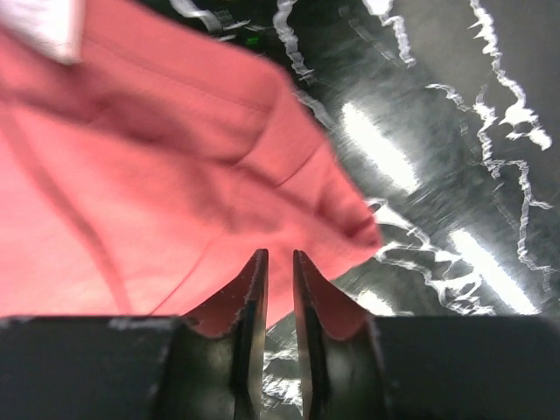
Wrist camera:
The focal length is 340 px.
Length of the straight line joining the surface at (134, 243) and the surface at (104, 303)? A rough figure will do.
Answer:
53 mm
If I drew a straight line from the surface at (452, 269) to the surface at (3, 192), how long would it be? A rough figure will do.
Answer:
224 mm
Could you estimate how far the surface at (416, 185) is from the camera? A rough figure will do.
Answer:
154 mm
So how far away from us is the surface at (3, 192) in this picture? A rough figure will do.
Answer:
158 mm
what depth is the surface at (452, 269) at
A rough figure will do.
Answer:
179 mm
